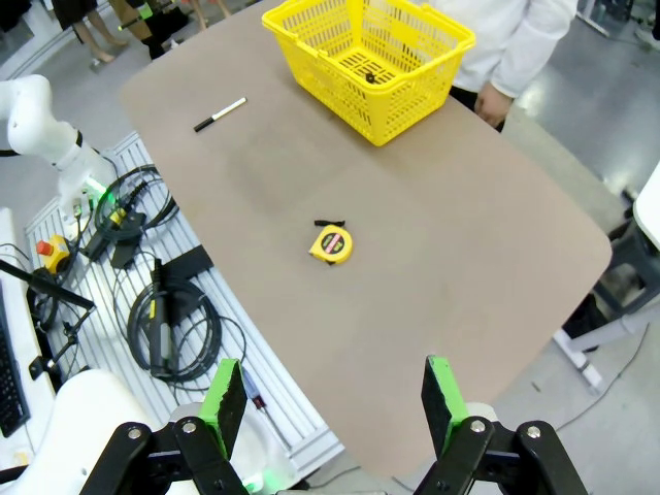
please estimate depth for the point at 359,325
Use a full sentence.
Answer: The camera sees the point at 359,325 at a depth of 58.1 centimeters.
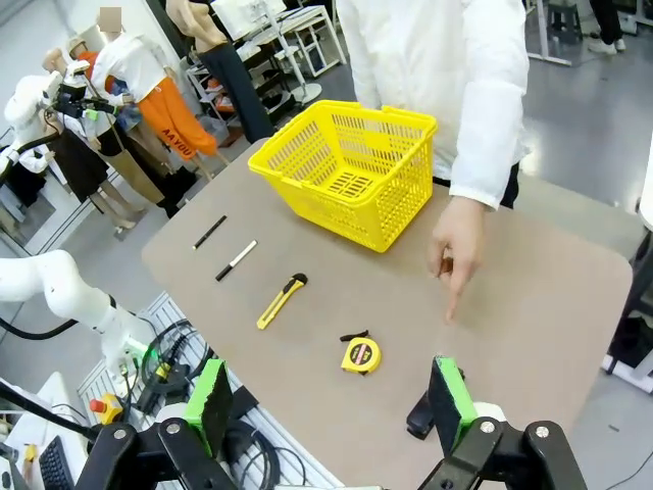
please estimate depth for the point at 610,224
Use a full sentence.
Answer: The camera sees the point at 610,224 at a depth of 138.9 centimeters.
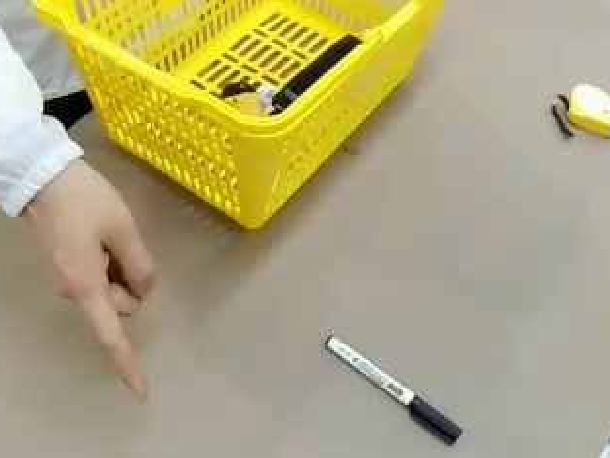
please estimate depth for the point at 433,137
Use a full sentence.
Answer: The camera sees the point at 433,137 at a depth of 73.4 centimeters.
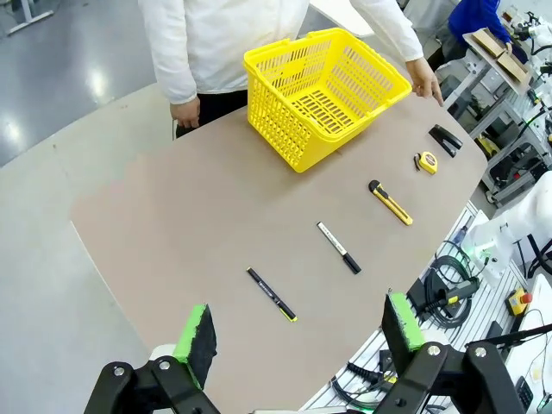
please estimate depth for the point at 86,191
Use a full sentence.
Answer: The camera sees the point at 86,191 at a depth of 143.0 centimeters.
